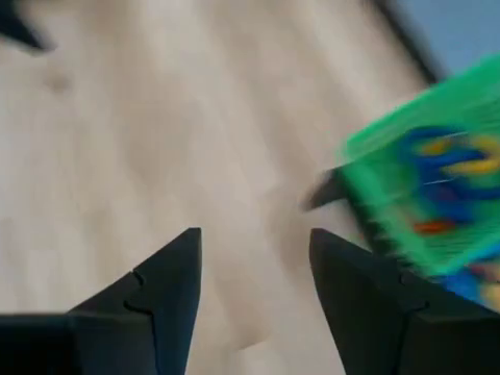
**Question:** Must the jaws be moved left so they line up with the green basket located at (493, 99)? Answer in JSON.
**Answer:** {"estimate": false}

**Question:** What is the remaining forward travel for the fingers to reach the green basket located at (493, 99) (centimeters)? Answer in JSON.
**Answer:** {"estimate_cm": 23.2}

